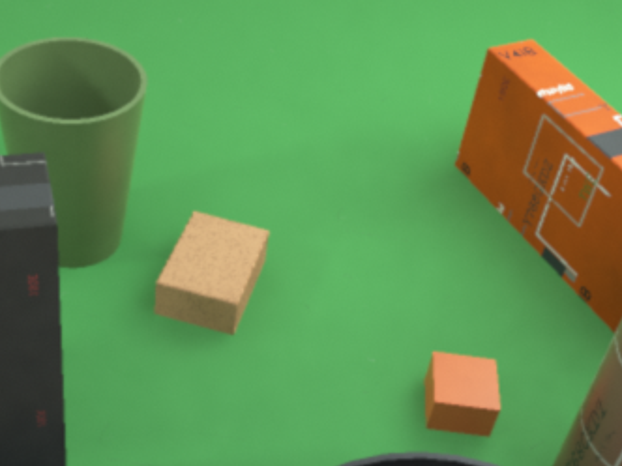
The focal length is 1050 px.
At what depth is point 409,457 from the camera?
1.430 feet

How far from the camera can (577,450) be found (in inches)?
18.18

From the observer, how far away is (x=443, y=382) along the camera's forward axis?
0.519 m

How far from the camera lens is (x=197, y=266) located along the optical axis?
55.2cm
